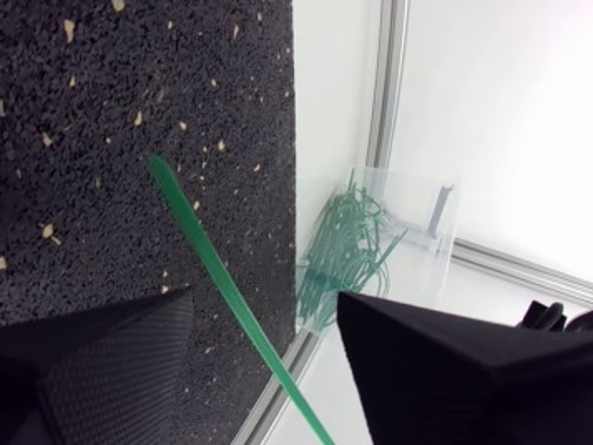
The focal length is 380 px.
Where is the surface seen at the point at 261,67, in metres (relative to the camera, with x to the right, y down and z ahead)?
(-0.020, -0.094, 0.215)

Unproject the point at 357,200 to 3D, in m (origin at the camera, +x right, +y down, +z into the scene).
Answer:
(0.087, -0.031, 0.528)

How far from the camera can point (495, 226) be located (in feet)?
2.401

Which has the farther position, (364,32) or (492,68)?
(492,68)

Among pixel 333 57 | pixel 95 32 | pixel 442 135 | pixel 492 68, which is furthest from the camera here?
pixel 442 135

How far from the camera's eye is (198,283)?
23.1 centimetres

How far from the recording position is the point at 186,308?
0.108 m

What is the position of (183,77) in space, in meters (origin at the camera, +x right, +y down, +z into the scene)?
(-0.050, -0.065, 0.155)

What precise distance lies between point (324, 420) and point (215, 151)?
0.537 metres

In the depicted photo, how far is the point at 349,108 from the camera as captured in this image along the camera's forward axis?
0.488 m

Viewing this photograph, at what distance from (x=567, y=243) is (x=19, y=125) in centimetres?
89.0

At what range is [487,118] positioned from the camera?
1.942ft

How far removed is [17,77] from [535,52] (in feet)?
2.139

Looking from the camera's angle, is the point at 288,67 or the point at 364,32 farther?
the point at 364,32

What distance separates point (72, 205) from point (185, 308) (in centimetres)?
6.0

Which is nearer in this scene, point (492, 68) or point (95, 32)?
point (95, 32)

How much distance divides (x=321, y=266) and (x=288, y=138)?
199mm

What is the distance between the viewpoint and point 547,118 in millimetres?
534

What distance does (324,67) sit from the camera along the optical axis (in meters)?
0.349

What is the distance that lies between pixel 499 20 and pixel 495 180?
0.309 meters

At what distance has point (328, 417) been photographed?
579 mm

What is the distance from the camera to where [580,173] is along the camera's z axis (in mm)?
561

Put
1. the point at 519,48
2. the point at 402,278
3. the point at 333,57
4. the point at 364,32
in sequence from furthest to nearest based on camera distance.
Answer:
the point at 519,48, the point at 364,32, the point at 402,278, the point at 333,57
